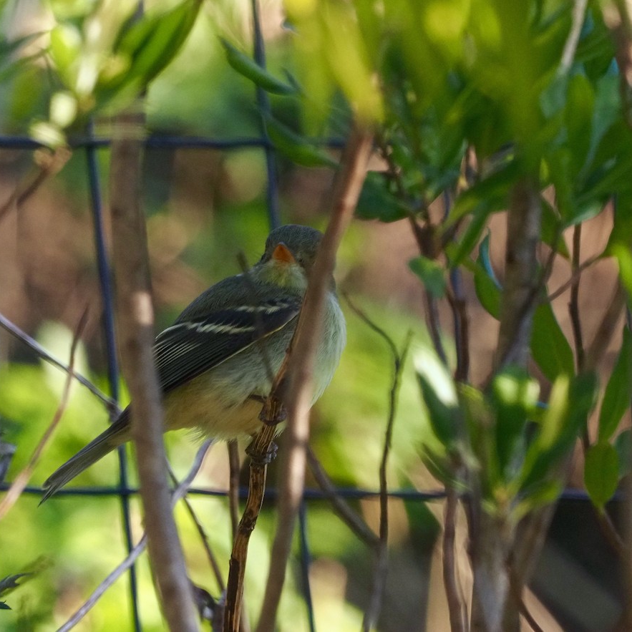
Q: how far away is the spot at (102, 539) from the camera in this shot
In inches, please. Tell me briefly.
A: It's 22.3 inches away.
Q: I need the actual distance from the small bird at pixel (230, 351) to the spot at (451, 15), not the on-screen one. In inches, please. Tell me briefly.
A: ~9.7 inches
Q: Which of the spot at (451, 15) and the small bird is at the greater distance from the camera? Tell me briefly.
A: The small bird is the farther one.
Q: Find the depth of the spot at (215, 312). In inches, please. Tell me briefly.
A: The camera is 20.2 inches from the spot at (215, 312).
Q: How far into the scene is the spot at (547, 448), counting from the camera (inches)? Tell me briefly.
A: It's 11.0 inches away.
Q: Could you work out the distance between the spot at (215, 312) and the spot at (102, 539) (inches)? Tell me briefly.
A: Looks like 4.3 inches.
